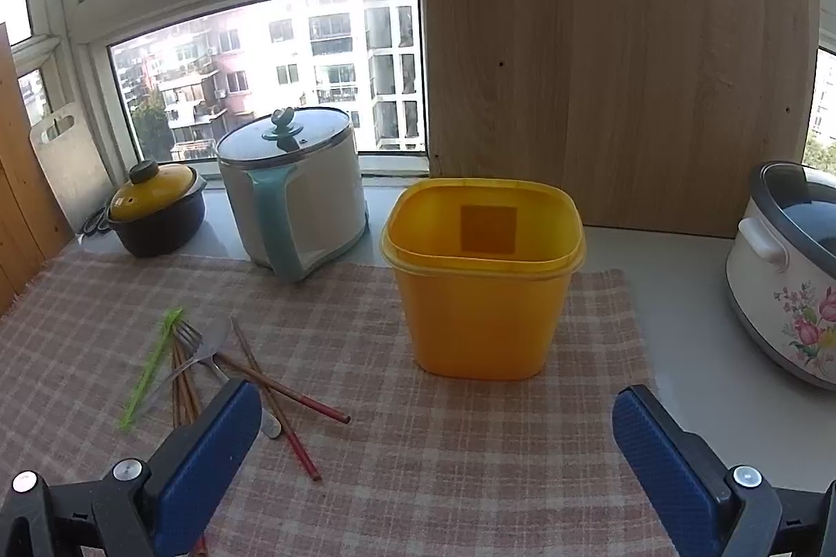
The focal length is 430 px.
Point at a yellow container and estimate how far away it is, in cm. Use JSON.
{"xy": [473, 266], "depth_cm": 26.9}
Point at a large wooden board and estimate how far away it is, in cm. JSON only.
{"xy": [620, 63], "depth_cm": 43.9}
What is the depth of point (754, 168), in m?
0.38
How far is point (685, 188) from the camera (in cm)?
49.6
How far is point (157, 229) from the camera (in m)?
0.50
